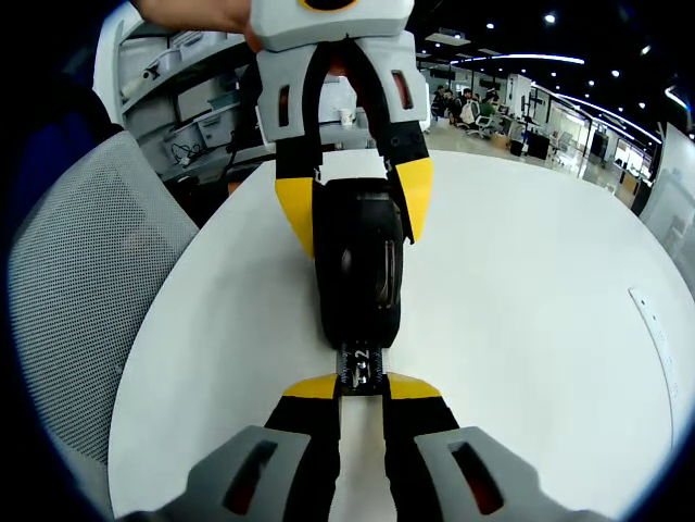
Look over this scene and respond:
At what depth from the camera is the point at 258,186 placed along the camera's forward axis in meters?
0.35

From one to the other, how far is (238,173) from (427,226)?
3.441 ft

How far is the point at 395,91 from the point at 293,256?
0.529ft

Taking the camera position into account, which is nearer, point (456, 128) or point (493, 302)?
point (493, 302)

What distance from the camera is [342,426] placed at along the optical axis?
0.10 meters

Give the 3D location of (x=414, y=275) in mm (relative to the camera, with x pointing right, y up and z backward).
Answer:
(47, -7, -183)

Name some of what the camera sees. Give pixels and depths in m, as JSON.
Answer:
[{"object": "case", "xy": [358, 266], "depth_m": 0.108}]

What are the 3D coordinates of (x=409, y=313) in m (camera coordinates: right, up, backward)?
(0.038, -0.033, -0.157)

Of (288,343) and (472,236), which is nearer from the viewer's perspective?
(288,343)

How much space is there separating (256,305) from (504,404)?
0.623ft

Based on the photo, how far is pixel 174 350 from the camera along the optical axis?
0.442 feet

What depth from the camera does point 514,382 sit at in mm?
109

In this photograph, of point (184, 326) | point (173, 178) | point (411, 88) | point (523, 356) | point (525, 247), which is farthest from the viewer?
point (173, 178)

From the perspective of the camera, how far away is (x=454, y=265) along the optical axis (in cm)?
18.8

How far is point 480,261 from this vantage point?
0.19m

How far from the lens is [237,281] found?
18.9 cm

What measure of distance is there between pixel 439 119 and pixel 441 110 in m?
0.33

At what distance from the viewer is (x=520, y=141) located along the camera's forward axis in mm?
2990
